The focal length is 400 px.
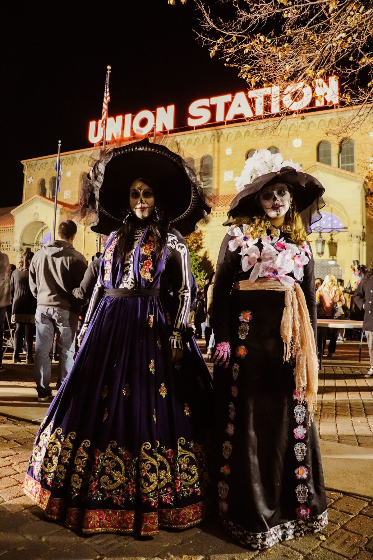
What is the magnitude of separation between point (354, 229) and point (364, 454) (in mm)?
19400

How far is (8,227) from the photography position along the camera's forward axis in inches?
1241

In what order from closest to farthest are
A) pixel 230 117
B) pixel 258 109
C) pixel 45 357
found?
pixel 45 357, pixel 258 109, pixel 230 117

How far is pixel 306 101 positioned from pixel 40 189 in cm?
3170

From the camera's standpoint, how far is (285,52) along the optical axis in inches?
236

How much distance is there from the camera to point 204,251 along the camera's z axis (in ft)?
85.7

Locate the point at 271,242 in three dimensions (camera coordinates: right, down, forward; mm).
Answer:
(545, -241, 2576)

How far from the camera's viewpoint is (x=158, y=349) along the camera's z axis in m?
2.64

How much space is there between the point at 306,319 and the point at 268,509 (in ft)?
3.60

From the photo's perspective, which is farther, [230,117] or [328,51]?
[230,117]

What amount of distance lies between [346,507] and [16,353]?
7.46 metres

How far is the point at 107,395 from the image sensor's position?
8.22 feet

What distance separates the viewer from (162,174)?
10.2ft

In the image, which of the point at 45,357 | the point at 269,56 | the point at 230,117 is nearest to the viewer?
the point at 45,357

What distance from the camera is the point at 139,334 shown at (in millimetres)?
2635

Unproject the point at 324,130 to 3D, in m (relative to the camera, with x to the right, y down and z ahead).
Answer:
(8.25, -8.94, 24.09)

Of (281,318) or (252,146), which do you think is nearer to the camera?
(281,318)

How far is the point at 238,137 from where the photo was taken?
27359 millimetres

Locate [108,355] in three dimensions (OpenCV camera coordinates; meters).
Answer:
(-0.50, 0.49, 2.61)

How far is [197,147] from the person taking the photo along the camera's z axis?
1120 inches

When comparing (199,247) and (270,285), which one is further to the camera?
(199,247)

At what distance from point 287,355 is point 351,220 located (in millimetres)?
20700

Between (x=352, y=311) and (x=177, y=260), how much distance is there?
1244cm
